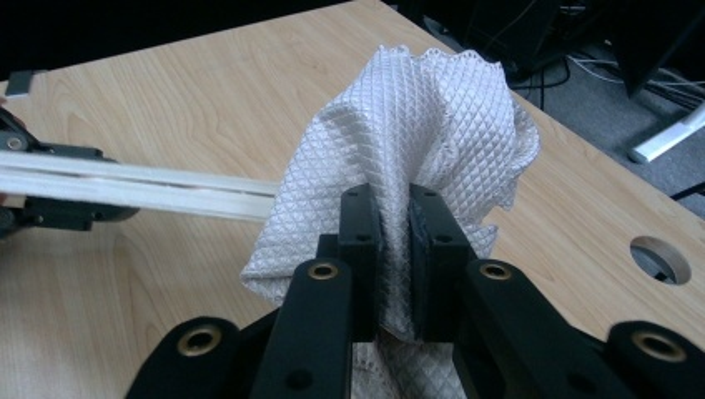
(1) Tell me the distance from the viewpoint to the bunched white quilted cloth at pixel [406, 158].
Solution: 4.1 inches
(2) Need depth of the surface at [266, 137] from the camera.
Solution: 15.1 inches
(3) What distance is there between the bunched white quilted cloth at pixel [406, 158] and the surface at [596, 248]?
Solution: 12.1 inches
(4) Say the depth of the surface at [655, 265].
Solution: 12.7 inches
